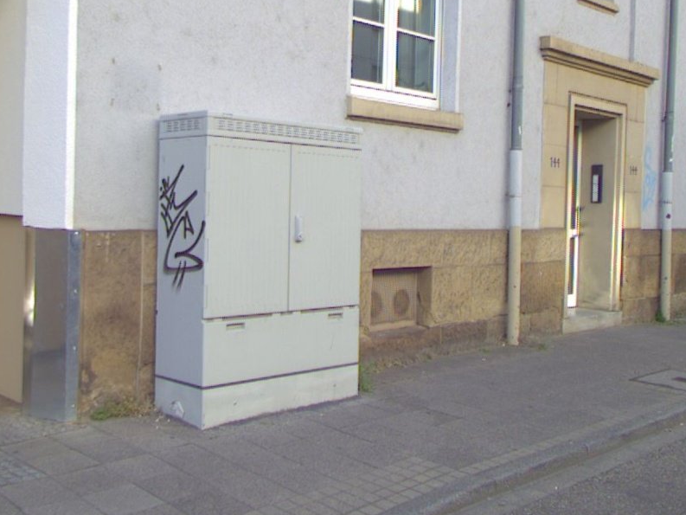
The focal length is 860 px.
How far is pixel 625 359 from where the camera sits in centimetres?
790

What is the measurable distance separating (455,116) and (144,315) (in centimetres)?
356

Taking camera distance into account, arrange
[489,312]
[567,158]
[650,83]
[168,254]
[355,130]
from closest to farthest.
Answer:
[168,254] < [355,130] < [489,312] < [567,158] < [650,83]

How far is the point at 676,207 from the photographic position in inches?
436

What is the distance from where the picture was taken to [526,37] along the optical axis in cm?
839

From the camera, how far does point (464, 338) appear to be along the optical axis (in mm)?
8033

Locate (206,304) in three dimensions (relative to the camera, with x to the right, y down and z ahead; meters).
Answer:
(-0.82, 0.27, 5.08)

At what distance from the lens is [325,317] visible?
5832 mm

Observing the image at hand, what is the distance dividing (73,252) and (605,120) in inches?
285

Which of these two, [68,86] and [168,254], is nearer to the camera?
[68,86]

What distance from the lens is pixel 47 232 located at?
507 centimetres

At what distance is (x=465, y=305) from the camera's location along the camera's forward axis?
799 centimetres

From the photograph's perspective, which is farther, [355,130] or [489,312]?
[489,312]

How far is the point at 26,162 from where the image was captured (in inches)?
203

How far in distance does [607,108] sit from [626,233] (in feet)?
4.73

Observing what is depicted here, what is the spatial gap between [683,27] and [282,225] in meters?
7.92

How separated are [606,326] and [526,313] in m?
1.41

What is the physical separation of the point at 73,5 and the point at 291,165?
1641 millimetres

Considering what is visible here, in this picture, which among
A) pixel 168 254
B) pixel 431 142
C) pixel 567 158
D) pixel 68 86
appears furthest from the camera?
pixel 567 158

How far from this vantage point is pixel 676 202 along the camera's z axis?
11.0 metres

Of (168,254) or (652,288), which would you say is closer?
(168,254)

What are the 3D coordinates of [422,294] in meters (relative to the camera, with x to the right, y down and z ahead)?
(0.70, 0.32, 7.73)

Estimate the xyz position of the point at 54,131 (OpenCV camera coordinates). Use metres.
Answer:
(-1.72, -0.73, 5.00)
